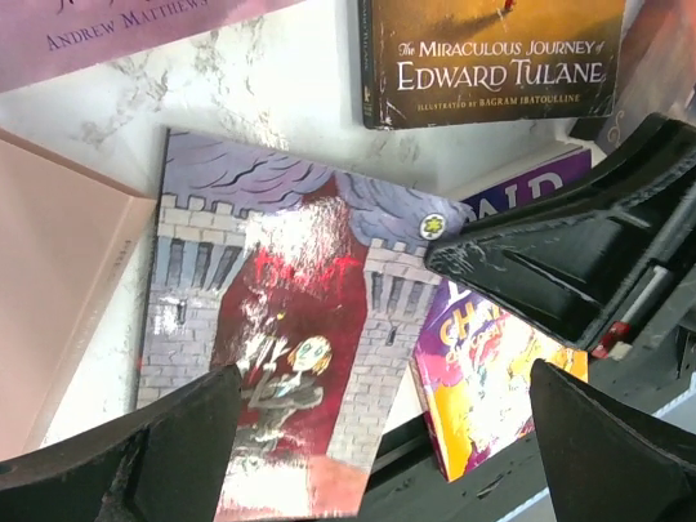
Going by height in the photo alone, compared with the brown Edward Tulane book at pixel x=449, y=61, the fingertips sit lower.
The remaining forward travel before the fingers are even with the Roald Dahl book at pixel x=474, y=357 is 3.7 inches.
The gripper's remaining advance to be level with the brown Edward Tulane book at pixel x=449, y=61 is 5.6 inches.
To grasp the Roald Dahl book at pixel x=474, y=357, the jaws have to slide right.
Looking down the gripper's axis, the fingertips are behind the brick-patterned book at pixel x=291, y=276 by 3.0 inches.
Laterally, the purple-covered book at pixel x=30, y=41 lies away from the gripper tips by 4.3 inches to the left.
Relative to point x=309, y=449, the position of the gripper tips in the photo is higher.
